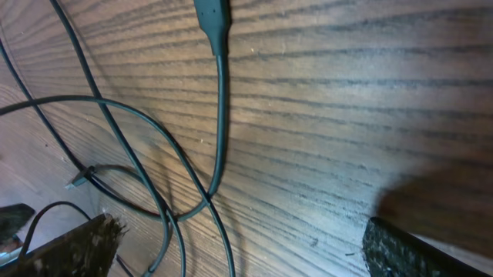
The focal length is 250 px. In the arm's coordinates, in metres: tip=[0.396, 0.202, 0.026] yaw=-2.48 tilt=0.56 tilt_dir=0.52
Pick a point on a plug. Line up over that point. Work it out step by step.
Plug: at (214, 15)
Going straight down, the gripper lands at: (281, 188)
Gap right in the picture: about -0.032 m
Gap up in the picture: about 0.078 m
Picture right, in the arm's axes = (cos(yaw), sin(yaw)) = (cos(-2.48), sin(-2.48)) = (-0.789, -0.614)
Picture up, in the arm's axes = (-sin(yaw), cos(yaw)) = (0.614, -0.789)
Move = gap right * picture right + gap up * picture up = -0.032 * (-0.789, -0.614) + 0.078 * (0.614, -0.789) = (0.073, -0.042) m
Goal = tip + move = (0.396, 0.202) + (0.073, -0.042) = (0.469, 0.160) m
Length of the move = sqrt(0.073^2 + (-0.042)^2) = 0.084 m
Lined up before the move (within 0.02 m)? 0.084 >= 0.02, so no
